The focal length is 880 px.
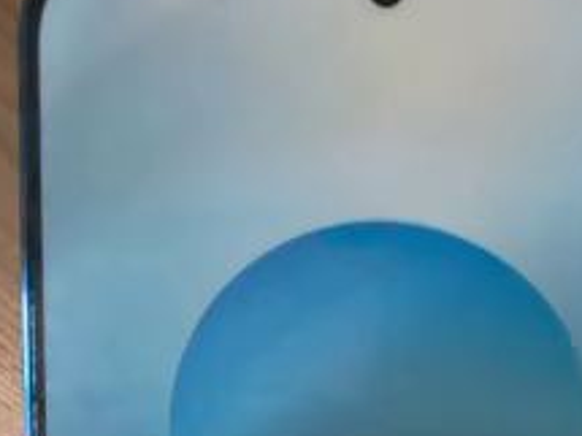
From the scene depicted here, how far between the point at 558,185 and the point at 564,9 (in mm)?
15

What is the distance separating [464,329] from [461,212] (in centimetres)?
1.0

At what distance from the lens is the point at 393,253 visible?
0.255ft

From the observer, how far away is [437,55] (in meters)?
0.075

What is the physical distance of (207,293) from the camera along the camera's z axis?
0.263 ft

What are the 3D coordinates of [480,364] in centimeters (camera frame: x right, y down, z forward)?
(1.7, 1.3, 7.7)

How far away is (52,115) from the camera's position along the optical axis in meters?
0.081

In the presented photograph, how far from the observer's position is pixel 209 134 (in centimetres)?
7.9

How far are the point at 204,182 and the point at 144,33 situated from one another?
0.044 feet

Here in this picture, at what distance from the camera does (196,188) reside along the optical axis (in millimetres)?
79

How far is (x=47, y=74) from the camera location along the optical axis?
81 mm

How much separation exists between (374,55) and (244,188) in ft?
0.052

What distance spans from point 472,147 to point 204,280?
2.6cm

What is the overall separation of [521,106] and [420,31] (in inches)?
0.42

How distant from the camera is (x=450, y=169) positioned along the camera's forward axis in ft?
0.249

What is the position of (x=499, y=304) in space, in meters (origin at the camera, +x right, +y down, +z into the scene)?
(0.019, 0.008, 0.077)

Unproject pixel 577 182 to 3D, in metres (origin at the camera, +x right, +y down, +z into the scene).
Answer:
(0.025, -0.003, 0.074)

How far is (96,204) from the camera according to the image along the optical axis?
3.20 inches
